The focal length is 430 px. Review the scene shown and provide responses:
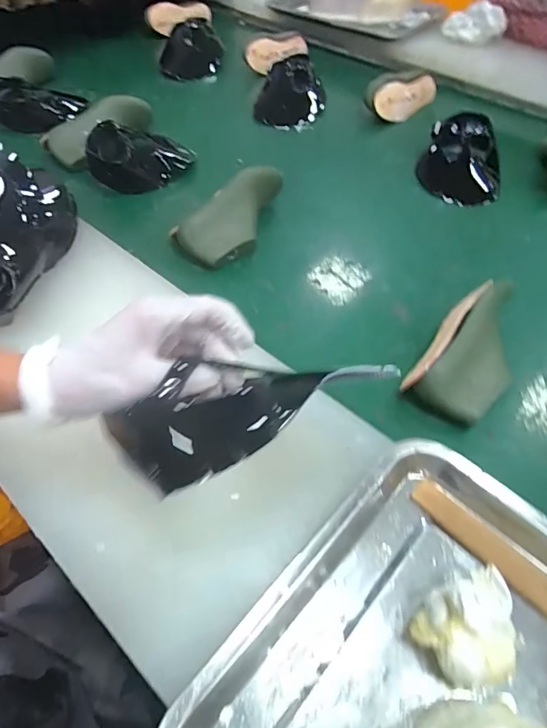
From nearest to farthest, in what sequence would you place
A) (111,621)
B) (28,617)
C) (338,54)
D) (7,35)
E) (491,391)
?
1. (111,621)
2. (28,617)
3. (491,391)
4. (7,35)
5. (338,54)

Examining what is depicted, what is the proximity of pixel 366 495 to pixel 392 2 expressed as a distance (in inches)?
45.98

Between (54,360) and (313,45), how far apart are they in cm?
110.6

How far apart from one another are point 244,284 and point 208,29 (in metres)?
0.77

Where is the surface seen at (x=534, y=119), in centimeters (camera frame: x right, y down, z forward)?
(51.1, -48.0, 83.5)

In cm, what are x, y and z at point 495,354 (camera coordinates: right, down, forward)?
(22.7, -1.0, 44.1)

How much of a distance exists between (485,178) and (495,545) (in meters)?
0.59

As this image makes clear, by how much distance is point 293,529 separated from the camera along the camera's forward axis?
32.6cm

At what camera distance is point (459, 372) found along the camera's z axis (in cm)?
42.8

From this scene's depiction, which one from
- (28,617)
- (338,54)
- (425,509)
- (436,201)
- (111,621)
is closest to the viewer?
(111,621)

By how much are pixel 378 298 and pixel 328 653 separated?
1.334 feet

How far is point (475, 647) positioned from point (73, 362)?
290mm

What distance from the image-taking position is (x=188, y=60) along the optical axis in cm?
92.5

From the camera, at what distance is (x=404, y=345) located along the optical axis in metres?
0.50

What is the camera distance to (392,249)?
627mm

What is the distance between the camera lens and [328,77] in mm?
1020

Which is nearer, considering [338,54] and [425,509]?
[425,509]

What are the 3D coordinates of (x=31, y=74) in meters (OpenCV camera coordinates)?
(-0.523, -0.625, 0.906)

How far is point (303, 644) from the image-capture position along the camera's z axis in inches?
11.06

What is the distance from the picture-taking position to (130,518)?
12.89 inches

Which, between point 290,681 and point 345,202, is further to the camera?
point 345,202

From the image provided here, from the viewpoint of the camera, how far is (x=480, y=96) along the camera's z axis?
0.88m

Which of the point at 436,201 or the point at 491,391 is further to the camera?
the point at 436,201
